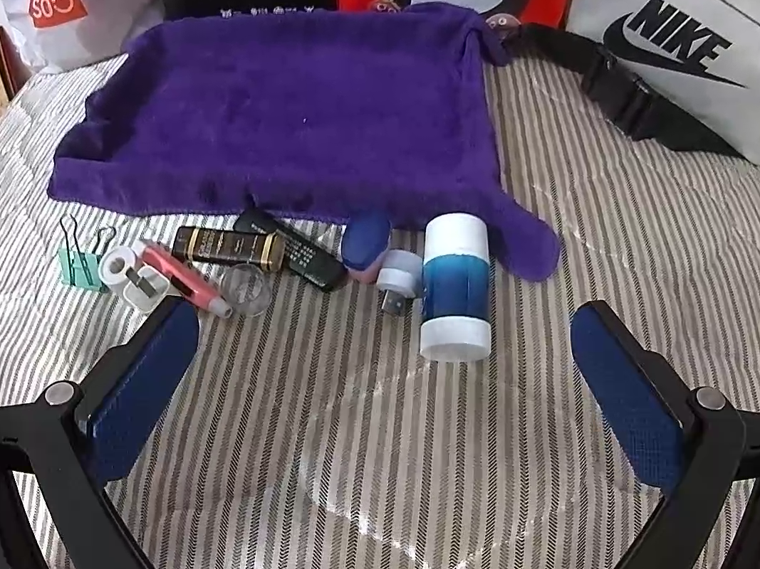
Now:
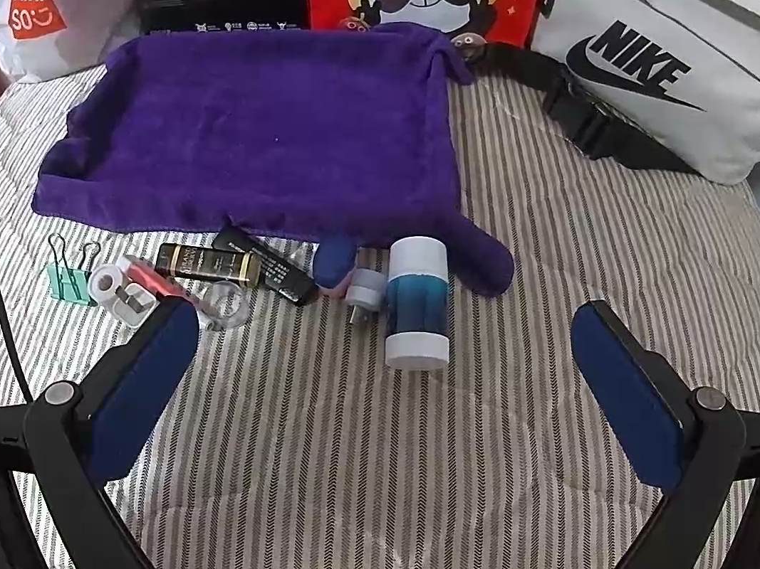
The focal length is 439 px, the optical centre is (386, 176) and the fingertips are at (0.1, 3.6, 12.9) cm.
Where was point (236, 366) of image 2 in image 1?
[256, 356]
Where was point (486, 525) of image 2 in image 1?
[528, 534]
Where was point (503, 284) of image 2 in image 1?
[548, 268]
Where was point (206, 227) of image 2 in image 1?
[227, 209]
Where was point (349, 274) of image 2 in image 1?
[381, 255]
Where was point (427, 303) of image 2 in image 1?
[468, 285]
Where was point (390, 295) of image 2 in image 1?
[426, 278]
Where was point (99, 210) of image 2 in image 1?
[116, 193]
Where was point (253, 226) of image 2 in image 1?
[277, 207]
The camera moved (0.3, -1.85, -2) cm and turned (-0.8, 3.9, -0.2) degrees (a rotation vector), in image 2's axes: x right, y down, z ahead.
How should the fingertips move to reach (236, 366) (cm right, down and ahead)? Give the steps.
Match in image 1: (256, 356)
Lens distortion: too large to triangulate
Depth by eye ≈ 23.6 cm
Right of the camera ≈ -9.0 cm
Down from the camera ≈ 11.5 cm
From the fingertips = (right, down, depth) − fingertips = (-9.0, 11.5, 23.6) − (0.1, 3.6, 12.9) = (-9.1, 7.9, 10.7) cm
Between the fingers? no
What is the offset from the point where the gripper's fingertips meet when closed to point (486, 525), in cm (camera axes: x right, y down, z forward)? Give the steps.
Match in image 1: (528, 534)
Lens distortion: too large to triangulate
Depth by eye ≈ 17.6 cm
Right of the camera ≈ 5.4 cm
Down from the camera ≈ 18.8 cm
From the fingertips = (right, down, depth) − fingertips = (5.4, 18.8, 17.6) − (0.1, 3.6, 12.9) = (5.3, 15.2, 4.7) cm
Between the fingers? no
